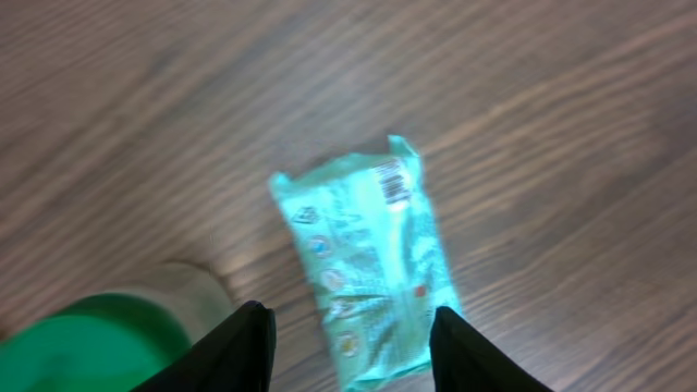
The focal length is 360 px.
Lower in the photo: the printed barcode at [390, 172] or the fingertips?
In the photo, the fingertips appear lower than the printed barcode at [390, 172].
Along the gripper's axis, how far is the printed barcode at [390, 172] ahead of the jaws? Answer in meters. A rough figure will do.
Approx. 0.10 meters.
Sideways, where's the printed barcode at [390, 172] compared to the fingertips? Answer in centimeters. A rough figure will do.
Probably 2 centimeters to the right.
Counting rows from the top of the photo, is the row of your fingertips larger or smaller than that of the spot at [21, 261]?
The row number is larger for the fingertips.
